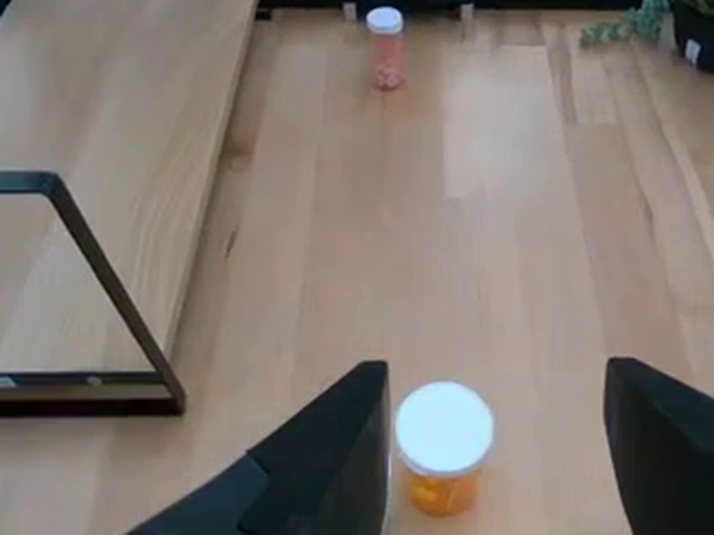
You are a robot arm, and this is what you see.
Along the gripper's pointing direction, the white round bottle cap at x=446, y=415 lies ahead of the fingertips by 19 cm.
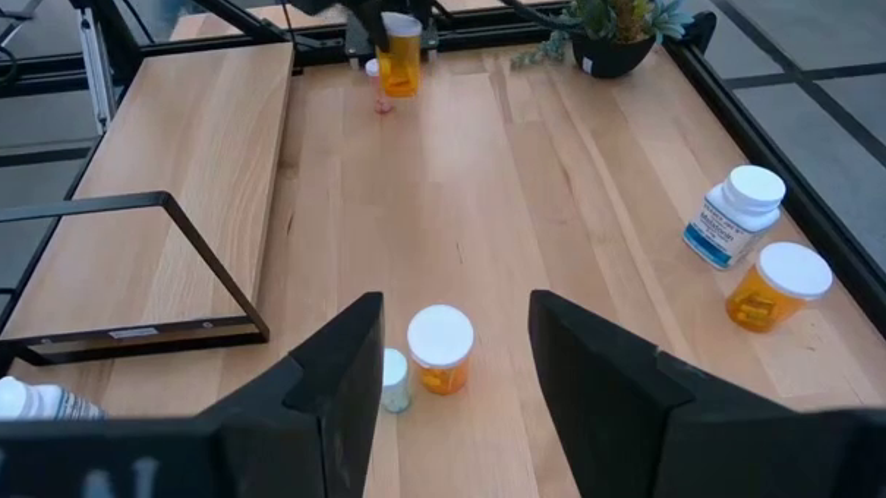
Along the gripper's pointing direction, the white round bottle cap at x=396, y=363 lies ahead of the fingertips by 17 cm.
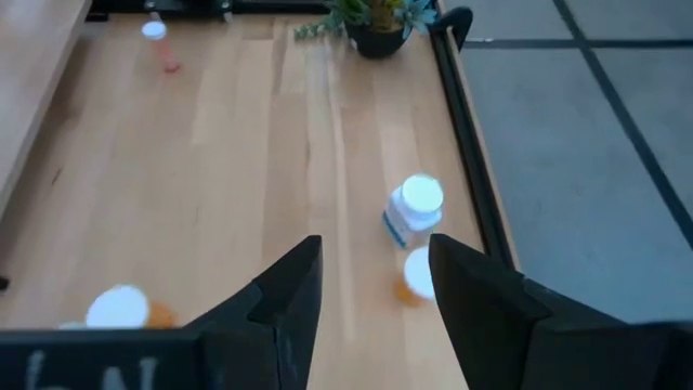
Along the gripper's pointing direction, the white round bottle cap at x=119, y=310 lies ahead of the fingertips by 13 cm.
